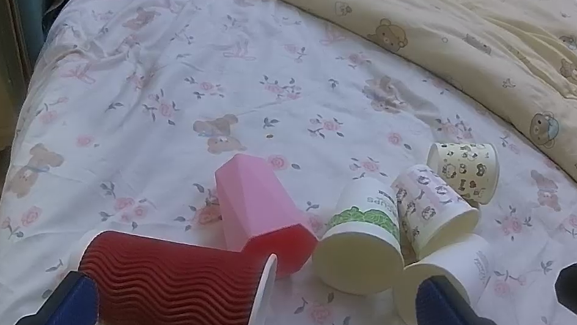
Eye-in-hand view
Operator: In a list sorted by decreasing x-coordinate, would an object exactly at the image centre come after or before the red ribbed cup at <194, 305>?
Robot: Before
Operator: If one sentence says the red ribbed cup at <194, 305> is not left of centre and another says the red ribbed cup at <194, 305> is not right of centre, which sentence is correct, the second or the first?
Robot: The second
